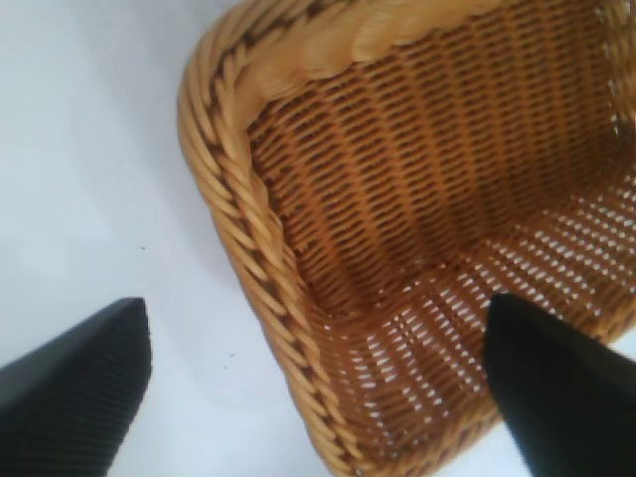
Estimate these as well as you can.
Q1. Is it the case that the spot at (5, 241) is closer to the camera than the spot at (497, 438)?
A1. Yes.

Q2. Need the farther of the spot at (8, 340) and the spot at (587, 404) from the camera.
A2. The spot at (8, 340).

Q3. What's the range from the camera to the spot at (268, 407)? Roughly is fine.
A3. ~0.30 m.

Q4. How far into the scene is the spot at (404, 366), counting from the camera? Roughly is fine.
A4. ~0.26 m.

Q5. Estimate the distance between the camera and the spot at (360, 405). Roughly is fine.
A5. ~0.23 m.

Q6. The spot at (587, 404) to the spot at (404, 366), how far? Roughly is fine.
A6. ~0.18 m.

